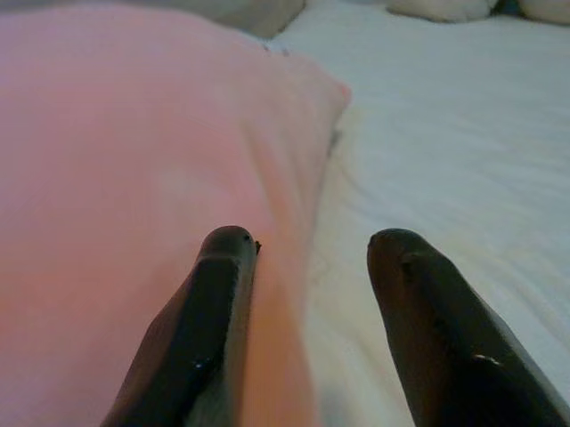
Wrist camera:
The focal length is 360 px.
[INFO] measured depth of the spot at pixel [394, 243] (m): 0.089
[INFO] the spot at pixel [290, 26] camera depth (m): 0.802
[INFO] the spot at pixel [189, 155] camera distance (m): 0.170
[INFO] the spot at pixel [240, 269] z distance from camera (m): 0.076
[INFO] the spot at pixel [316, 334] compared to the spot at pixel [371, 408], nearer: spot at pixel [371, 408]
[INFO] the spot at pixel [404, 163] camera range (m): 0.380
